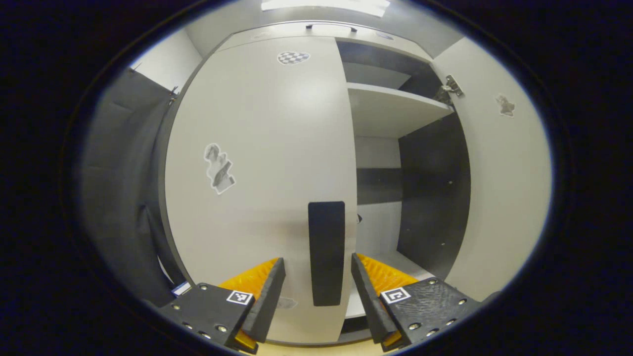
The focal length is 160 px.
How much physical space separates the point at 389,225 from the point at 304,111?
47.8 centimetres

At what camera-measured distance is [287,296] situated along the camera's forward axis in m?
0.152

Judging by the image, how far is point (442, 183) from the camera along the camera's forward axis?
0.275 meters

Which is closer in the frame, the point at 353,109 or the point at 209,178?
the point at 209,178

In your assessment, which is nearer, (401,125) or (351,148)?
(351,148)

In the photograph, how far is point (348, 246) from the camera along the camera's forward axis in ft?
0.512

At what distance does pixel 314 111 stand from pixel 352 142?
5.8 cm

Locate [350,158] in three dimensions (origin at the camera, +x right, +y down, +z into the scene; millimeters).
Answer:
(37, -26, 163)

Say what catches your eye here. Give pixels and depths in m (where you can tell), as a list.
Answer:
- dark side panel [429,193]: 0.325 m
- white bottom board [395,262]: 0.396 m
- white shelf [391,106]: 0.247 m
- pale grey double-door shoe cabinet [316,34]

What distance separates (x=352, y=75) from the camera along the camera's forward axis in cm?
34.4

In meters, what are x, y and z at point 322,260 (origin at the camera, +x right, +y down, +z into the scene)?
(0.005, 0.078, 0.119)

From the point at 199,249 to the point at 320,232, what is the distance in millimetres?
171

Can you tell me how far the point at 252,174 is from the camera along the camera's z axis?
0.156 m

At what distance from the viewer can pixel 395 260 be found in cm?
41.0

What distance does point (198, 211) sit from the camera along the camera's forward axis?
0.493 feet

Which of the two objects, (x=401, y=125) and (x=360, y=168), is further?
(x=360, y=168)

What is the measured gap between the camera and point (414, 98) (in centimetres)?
20.6

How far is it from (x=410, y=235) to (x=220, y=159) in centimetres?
52.5
